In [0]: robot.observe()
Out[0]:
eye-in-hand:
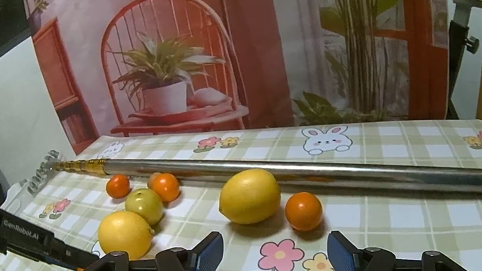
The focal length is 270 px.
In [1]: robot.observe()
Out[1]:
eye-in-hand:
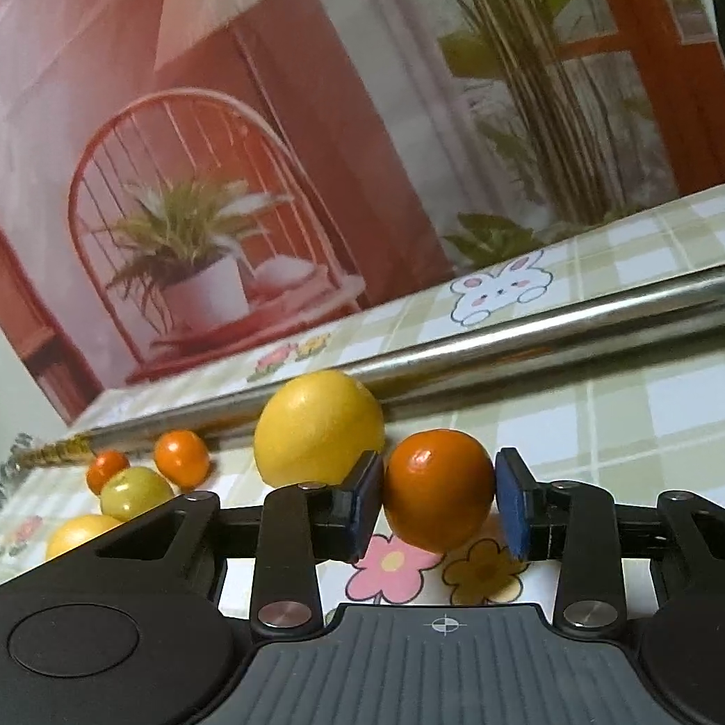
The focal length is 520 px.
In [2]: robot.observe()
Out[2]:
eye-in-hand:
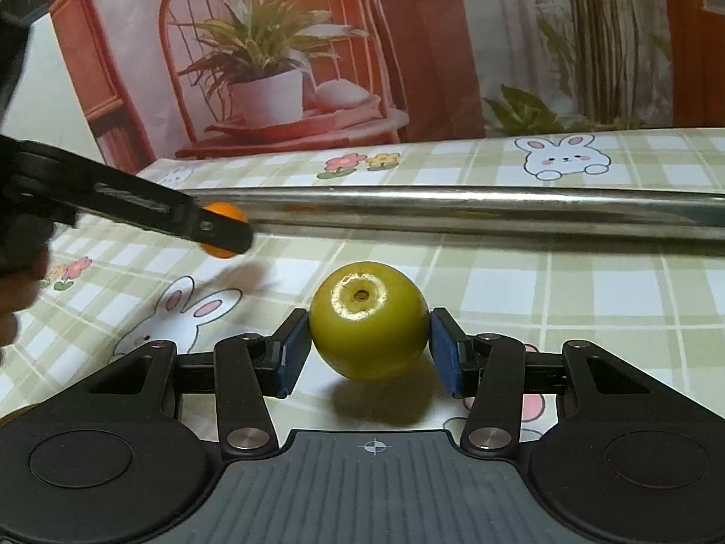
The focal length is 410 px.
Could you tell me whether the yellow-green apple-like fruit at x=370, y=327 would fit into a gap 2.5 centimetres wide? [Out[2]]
no
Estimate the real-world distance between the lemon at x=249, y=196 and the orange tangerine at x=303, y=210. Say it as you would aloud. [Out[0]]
five centimetres
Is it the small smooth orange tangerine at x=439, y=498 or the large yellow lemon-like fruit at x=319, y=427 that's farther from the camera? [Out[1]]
the large yellow lemon-like fruit
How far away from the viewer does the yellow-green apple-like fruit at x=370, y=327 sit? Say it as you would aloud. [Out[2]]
twelve centimetres
